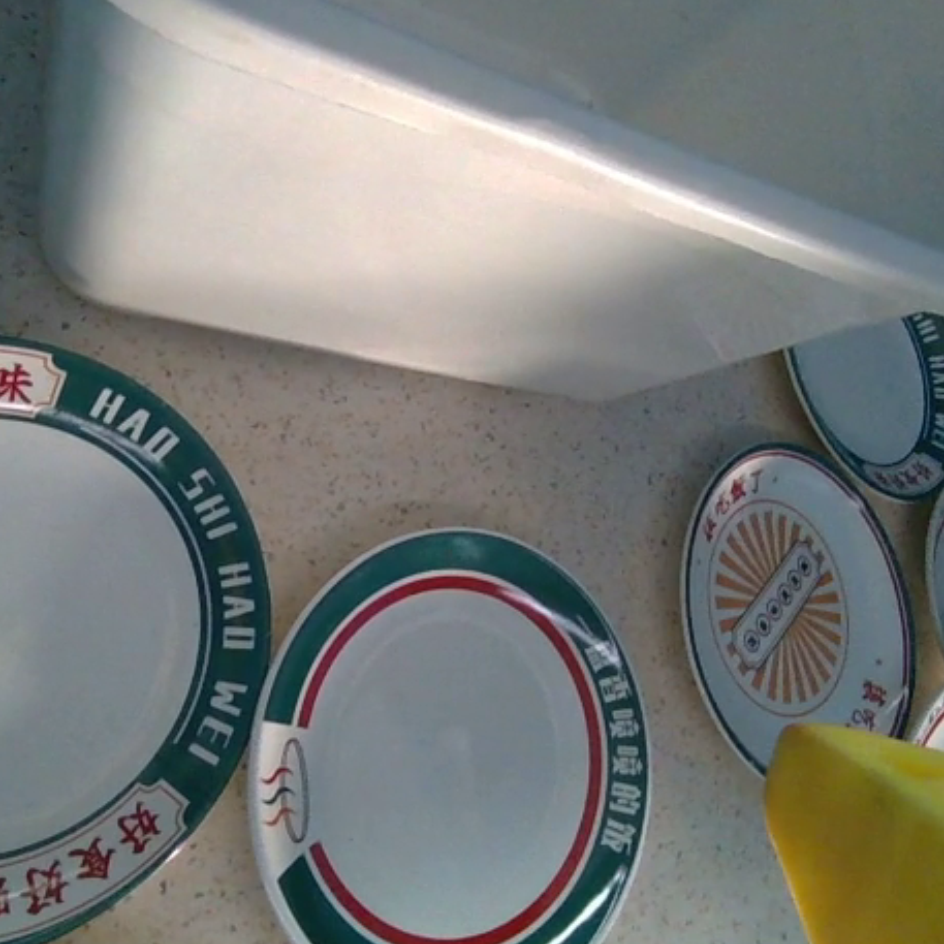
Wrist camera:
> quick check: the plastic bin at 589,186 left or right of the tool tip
Right
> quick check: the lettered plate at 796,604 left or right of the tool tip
Right
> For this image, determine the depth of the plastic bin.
17.9 cm
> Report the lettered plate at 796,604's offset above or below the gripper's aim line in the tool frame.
Down 18.3 cm
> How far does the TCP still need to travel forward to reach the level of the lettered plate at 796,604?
28.2 cm
